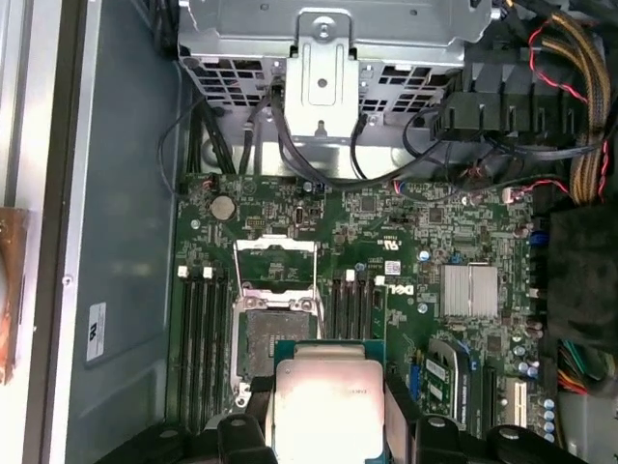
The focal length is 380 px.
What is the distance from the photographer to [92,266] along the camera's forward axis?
206mm

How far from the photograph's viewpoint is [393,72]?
270 mm

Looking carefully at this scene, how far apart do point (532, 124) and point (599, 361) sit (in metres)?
0.173

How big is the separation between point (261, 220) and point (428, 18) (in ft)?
0.633

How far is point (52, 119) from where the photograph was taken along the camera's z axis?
179 millimetres

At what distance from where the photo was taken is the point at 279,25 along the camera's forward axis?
0.254m

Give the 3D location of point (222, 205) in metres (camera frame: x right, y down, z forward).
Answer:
(-0.071, -0.026, 0.322)

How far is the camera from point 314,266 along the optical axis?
32.3cm

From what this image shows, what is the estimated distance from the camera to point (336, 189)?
31.6cm

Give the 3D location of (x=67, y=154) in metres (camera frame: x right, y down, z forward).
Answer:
(-0.113, -0.038, 0.178)

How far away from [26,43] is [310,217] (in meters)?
0.315

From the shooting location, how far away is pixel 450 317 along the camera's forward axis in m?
0.320

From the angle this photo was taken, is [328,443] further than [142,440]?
Yes

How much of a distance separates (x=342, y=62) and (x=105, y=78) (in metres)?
0.143

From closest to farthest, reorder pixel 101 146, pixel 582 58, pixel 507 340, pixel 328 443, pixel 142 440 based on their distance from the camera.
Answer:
pixel 142 440 < pixel 328 443 < pixel 101 146 < pixel 582 58 < pixel 507 340

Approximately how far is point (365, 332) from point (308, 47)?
0.218 meters

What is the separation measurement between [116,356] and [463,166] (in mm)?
300

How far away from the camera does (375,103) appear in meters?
0.324

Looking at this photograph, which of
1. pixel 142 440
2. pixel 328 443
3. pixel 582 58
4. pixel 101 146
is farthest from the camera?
pixel 582 58

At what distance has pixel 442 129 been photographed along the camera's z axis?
10.29 inches

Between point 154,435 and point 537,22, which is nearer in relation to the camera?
point 154,435

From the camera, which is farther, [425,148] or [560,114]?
[425,148]

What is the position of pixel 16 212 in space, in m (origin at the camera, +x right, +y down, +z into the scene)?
(-0.260, -0.021, 0.339)
